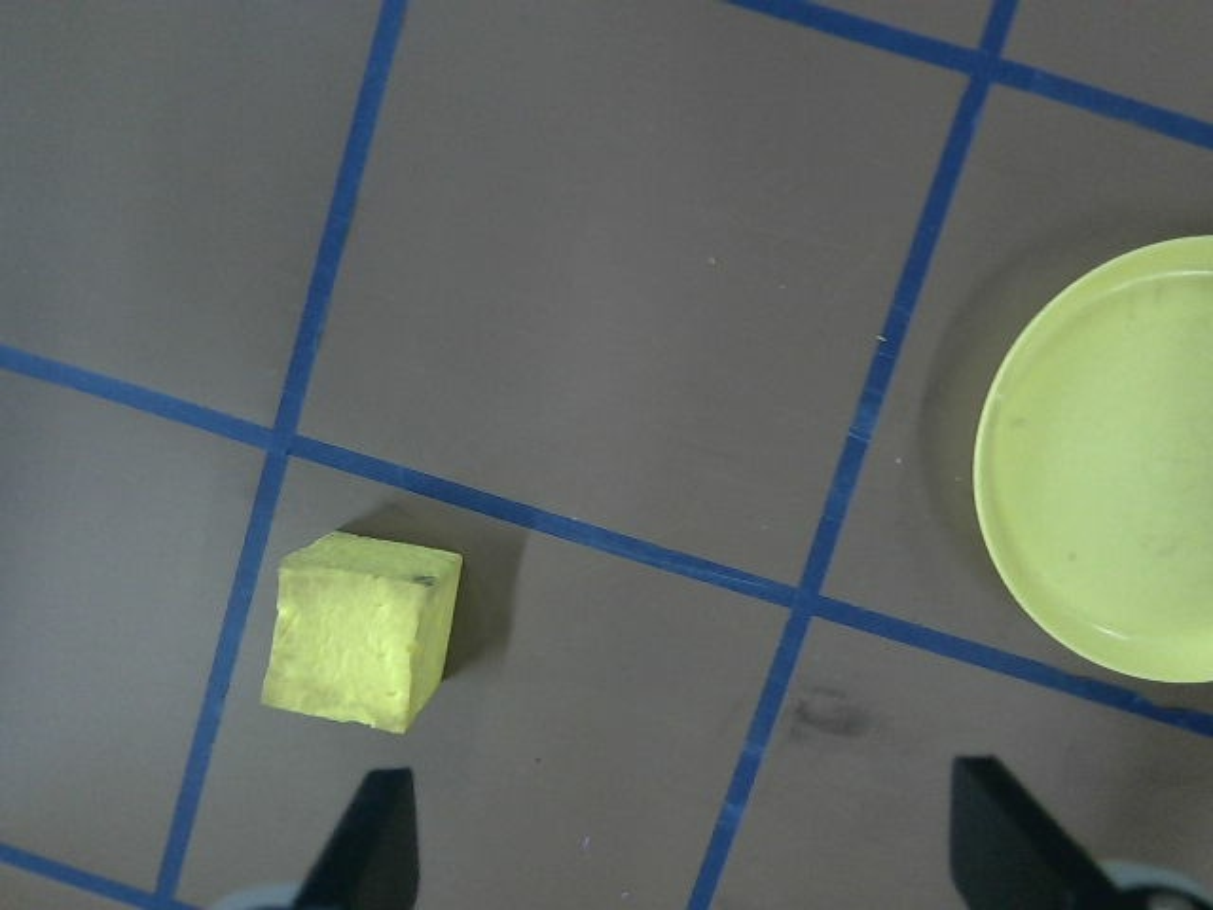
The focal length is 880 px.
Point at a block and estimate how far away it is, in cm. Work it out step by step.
Position in the image: (364, 605)
Edge pixels: (343, 720), (374, 541)
Span in the image = √((374 − 343)² + (720 − 541)²) = 182 px
True span ≈ 7.4 cm
Distance from the camera = focal length × true span ÷ span in the image = 880 × 7.4 ÷ 182 = 35.8 cm
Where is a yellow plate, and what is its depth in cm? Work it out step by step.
Position in the image: (1092, 459)
Edge pixels: (1093, 272), (1093, 660)
Span in the image = 660 − 272 = 388 px
True span ≈ 16.5 cm
Distance from the camera = focal length × true span ÷ span in the image = 880 × 16.5 ÷ 388 = 37.4 cm
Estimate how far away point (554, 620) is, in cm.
39.9
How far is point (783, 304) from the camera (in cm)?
37.8
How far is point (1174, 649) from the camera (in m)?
0.38
